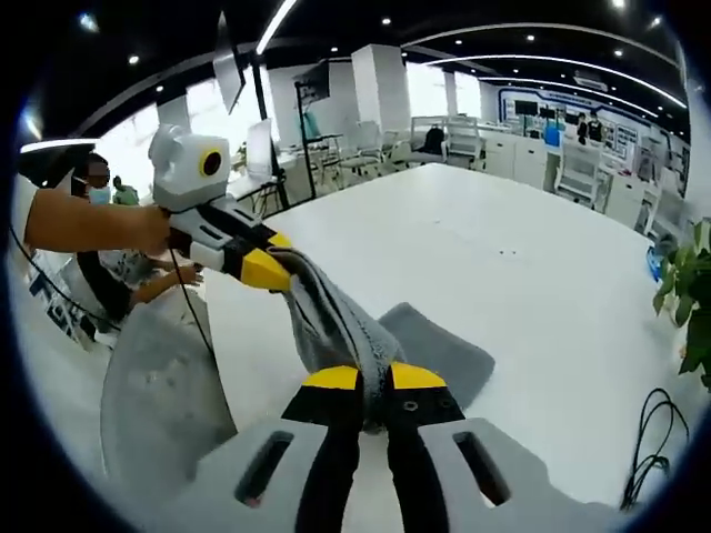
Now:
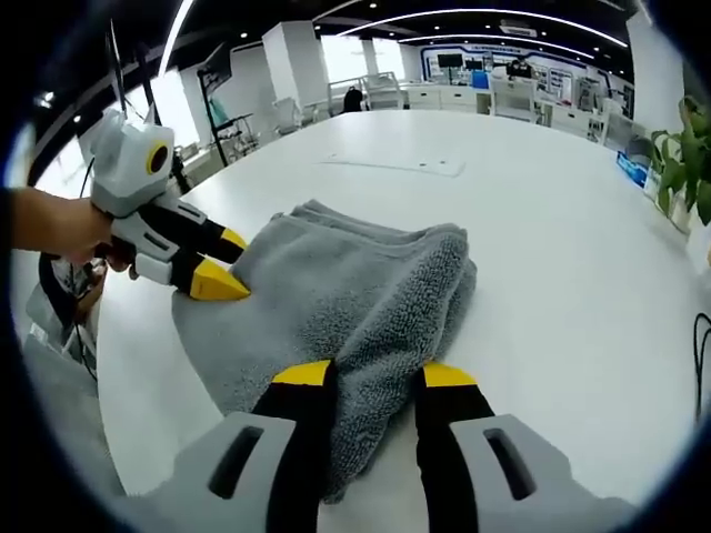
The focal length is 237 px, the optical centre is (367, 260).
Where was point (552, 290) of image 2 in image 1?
[555, 351]
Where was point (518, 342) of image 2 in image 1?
[531, 371]
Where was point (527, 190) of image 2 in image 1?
[562, 286]
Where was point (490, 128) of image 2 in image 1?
[554, 215]
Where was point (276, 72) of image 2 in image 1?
[362, 92]
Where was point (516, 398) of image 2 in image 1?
[525, 394]
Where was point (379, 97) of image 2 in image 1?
[459, 139]
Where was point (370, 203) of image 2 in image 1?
[469, 279]
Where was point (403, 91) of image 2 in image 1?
[482, 138]
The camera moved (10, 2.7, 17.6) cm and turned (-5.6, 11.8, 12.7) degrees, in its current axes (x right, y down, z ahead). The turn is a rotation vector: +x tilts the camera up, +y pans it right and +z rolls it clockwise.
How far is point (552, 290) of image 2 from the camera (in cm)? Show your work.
Same point in image 1: (555, 351)
Lens distortion: too large to triangulate
Estimated depth ~ 14.5 cm
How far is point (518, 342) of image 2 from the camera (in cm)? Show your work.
Same point in image 1: (531, 371)
Lens distortion: too large to triangulate
Estimated depth ~ 12.5 cm
